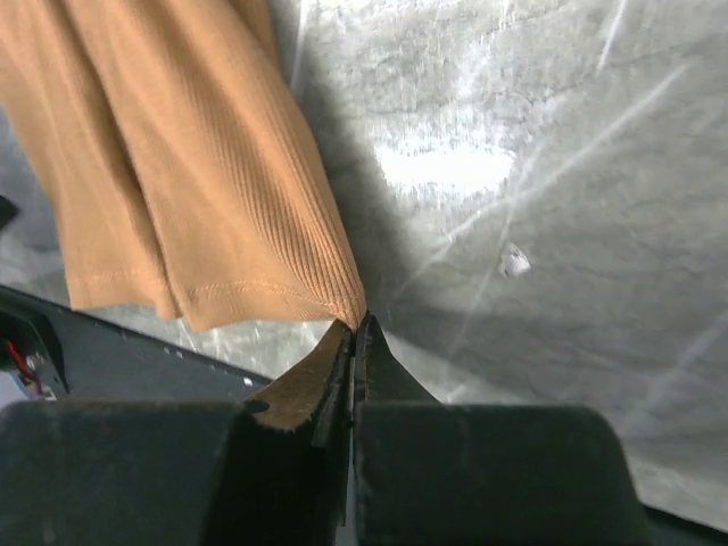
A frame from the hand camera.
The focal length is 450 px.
**Not the pixel distance, the real one: how far is the spot at (634, 131) from the spot at (705, 437)? I need it in metres. Roughly is fine.**
0.08 meters

**Not the pixel distance, the real one: how far is the spot at (686, 289) from the spot at (532, 414)? I need it in metres. Roughly is fine.**
0.09 meters

**Not the pixel distance, the real one: how far is the spot at (110, 47) from the spot at (694, 471)? I need it in metres. Roughly is fine.**
0.22 meters

**Let me know the depth of the spot at (705, 437). I need it in metres. Roughly is fine.**
0.11 meters

**What's the camera's distance to the spot at (634, 131)? I need it in metres. Roughly is fine.**
0.09 meters

